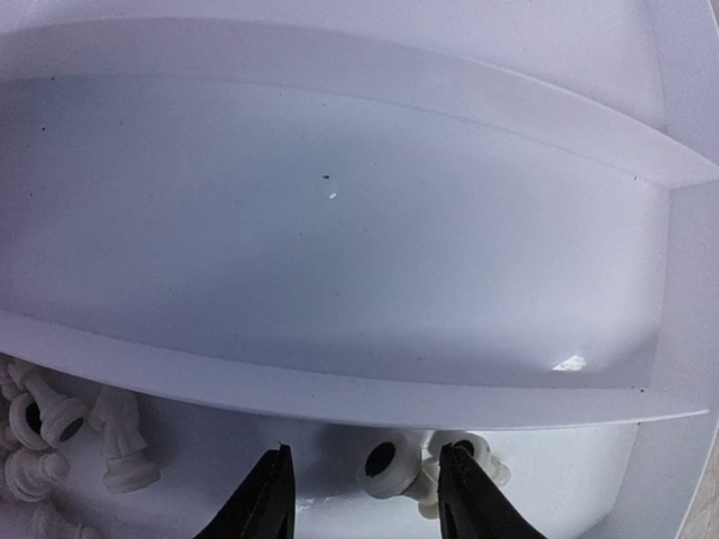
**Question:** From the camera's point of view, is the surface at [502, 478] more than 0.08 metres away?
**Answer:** Yes.

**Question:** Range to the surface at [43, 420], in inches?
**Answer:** 3 inches.

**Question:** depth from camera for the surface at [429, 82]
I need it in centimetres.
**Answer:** 9 centimetres.

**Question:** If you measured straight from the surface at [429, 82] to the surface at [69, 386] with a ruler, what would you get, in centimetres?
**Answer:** 13 centimetres.

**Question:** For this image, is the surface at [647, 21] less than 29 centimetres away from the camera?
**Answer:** Yes.

